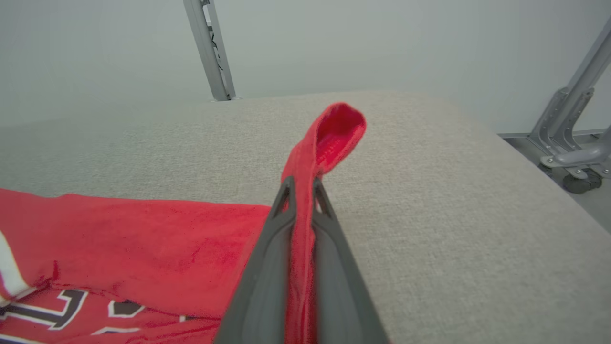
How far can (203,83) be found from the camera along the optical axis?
621 mm

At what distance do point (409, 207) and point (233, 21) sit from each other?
567 millimetres

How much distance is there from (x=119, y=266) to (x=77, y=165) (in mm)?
175

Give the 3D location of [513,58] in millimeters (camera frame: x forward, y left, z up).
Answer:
(612, -574, 305)

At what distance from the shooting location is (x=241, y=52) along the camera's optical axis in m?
0.579

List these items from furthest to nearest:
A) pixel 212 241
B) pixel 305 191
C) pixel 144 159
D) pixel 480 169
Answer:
pixel 144 159, pixel 480 169, pixel 212 241, pixel 305 191

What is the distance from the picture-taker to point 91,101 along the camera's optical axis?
629 millimetres

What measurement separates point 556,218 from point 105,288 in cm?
32.6

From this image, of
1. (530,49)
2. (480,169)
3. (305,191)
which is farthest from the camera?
(530,49)

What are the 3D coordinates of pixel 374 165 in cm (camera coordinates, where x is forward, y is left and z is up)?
(22.7, -6.8, 0.5)

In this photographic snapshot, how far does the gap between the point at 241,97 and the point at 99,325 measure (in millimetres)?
607

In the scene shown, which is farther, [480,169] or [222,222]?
[480,169]

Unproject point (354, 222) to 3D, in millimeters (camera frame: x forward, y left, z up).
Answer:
(179, -38, -40)

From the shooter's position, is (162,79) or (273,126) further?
(162,79)

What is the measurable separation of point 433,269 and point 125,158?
30.5 cm

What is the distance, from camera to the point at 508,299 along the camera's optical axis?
0.135 meters

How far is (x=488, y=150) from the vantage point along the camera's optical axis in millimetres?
243

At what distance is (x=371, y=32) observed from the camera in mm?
563

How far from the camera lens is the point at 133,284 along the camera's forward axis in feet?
0.445

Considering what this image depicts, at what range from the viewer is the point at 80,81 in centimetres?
59.2

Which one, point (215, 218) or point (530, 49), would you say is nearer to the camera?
point (215, 218)

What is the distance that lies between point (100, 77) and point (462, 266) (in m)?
0.832

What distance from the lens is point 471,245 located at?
0.162m
